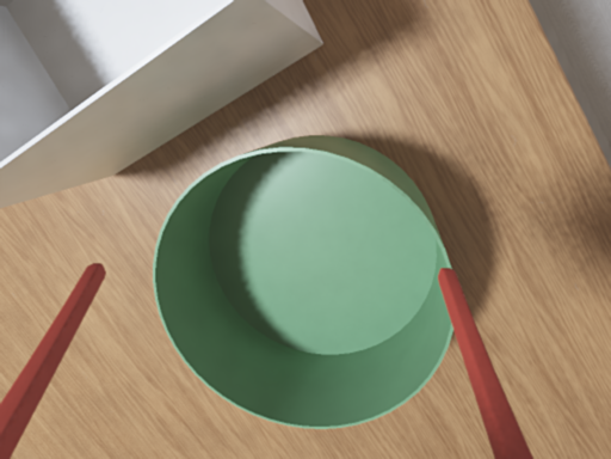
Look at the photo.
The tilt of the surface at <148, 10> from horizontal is 0 deg.
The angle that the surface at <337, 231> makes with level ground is 0 deg.
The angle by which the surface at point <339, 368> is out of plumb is 1 deg.
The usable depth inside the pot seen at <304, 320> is 4 inches.
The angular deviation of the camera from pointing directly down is 21 deg.
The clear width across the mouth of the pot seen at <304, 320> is 9 inches.
